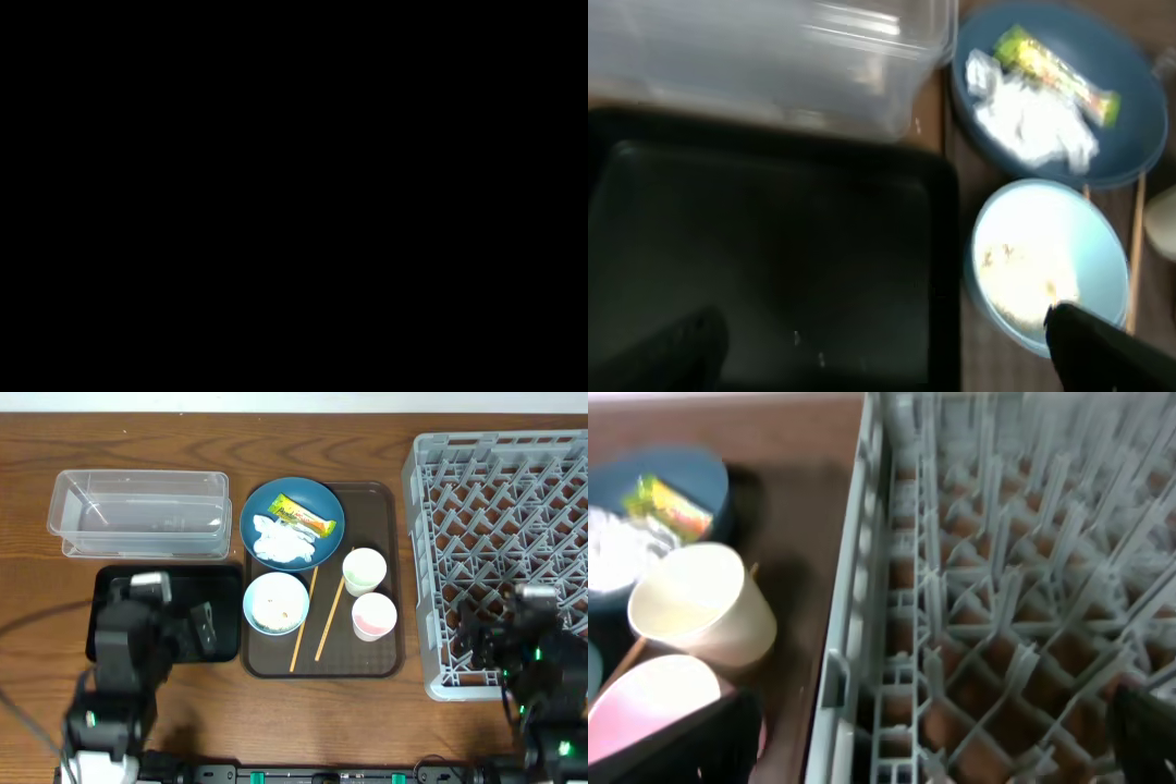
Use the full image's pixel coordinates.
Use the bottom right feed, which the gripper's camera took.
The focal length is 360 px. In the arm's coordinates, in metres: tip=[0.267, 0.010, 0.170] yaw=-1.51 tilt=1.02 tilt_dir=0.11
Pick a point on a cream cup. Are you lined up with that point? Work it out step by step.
Cream cup: at (698, 605)
Going straight down, the gripper lands at: (947, 781)
Gap right in the picture ≈ -0.163 m
Gap up in the picture ≈ 0.097 m
Picture right, in the arm's axes = (cos(yaw), sin(yaw)) = (cos(-1.51), sin(-1.51)) = (0.061, -0.998)
Picture up, in the arm's axes = (-sin(yaw), cos(yaw)) = (0.998, 0.061)
Move = gap right × picture right + gap up × picture up = -0.163 × (0.061, -0.998) + 0.097 × (0.998, 0.061) = (0.087, 0.169) m
Goal = tip + move = (0.267, 0.010) + (0.087, 0.169) = (0.354, 0.179) m
Distance to move = √(0.087² + 0.169²) = 0.190 m
Lined up (within 0.02 m)? 0.190 ≥ 0.02, so no
